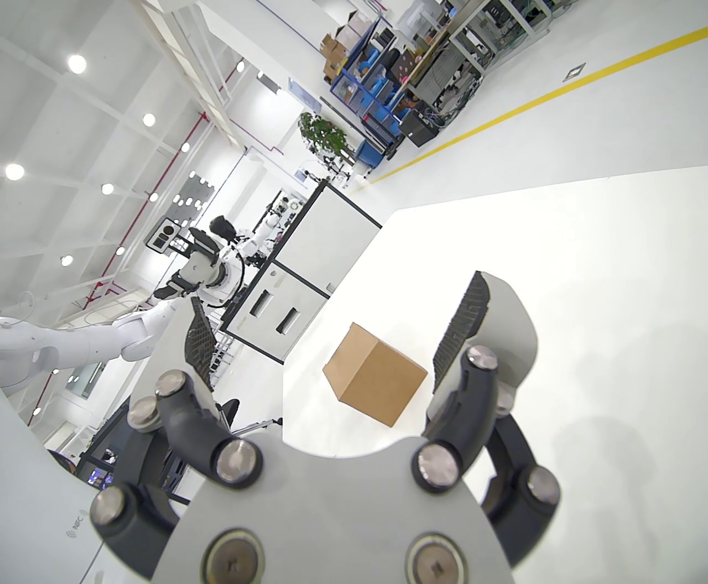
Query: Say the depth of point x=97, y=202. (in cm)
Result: I'd say 408.9 cm.
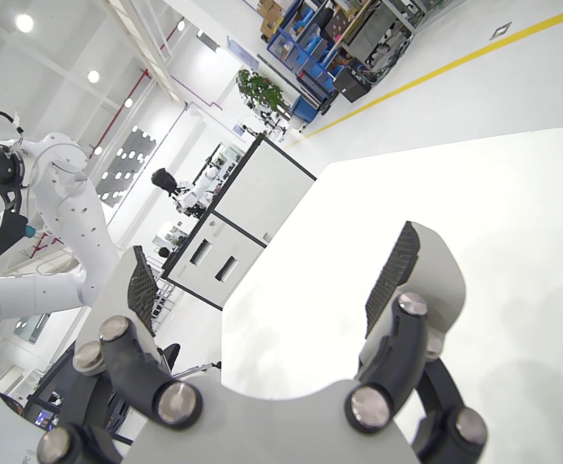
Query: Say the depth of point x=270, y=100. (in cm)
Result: I'd say 406.3 cm.
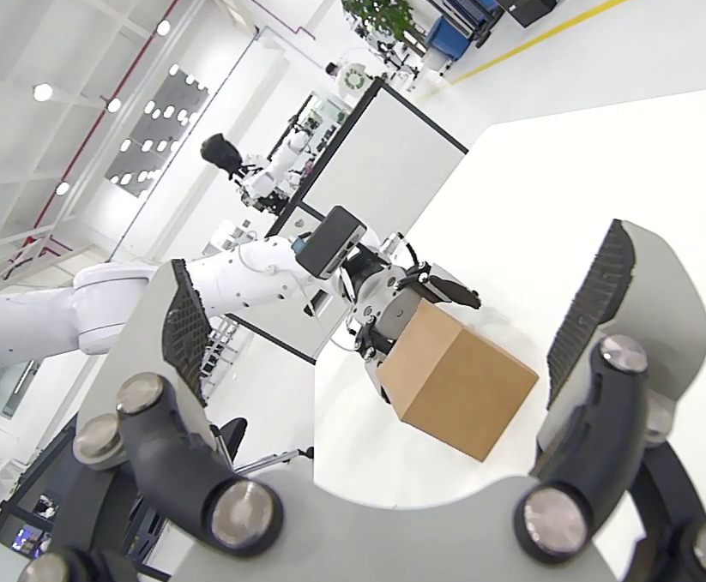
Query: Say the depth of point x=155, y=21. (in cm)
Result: I'd say 507.1 cm.
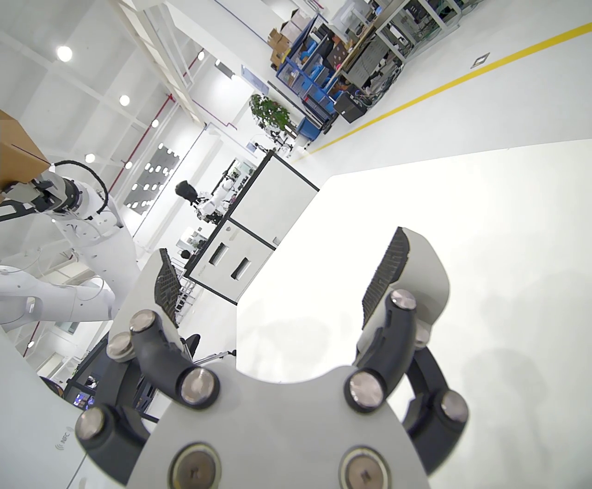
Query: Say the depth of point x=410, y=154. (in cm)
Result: I'd say 174.5 cm.
